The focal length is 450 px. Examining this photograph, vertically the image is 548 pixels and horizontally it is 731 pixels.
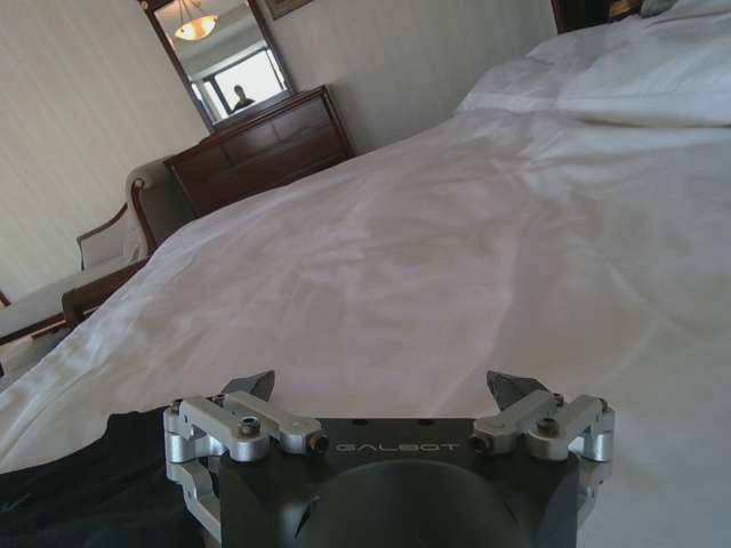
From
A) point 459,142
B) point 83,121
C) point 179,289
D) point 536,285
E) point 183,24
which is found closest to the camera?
point 536,285

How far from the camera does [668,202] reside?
16.11 inches

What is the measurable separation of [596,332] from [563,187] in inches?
10.91

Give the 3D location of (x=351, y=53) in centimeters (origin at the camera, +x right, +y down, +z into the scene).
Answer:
(-5.9, -152.5, 300.6)

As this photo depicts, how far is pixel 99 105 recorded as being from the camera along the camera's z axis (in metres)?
3.139

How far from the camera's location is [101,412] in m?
0.492

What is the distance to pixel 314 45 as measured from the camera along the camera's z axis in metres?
2.989

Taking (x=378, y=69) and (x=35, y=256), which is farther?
(x=35, y=256)

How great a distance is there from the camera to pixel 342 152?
111.35 inches

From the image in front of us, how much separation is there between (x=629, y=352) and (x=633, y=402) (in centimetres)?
6.4

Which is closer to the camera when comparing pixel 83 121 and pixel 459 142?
pixel 459 142

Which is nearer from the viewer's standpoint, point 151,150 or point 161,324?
point 161,324

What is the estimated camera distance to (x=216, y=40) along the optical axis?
295.1cm

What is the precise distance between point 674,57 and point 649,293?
0.420m

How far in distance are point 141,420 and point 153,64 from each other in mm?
3285

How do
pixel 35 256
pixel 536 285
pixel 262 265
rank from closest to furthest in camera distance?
1. pixel 536 285
2. pixel 262 265
3. pixel 35 256

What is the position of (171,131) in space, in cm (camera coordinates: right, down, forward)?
(-135.5, -105.9, 320.8)

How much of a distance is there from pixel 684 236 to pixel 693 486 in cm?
24.5

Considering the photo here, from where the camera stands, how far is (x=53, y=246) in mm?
3545

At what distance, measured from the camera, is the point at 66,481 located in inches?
15.91

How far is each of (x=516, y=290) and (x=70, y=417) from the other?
500mm

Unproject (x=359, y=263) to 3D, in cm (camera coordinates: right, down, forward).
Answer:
(-0.1, -2.0, 57.5)

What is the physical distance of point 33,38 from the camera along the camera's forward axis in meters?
2.971
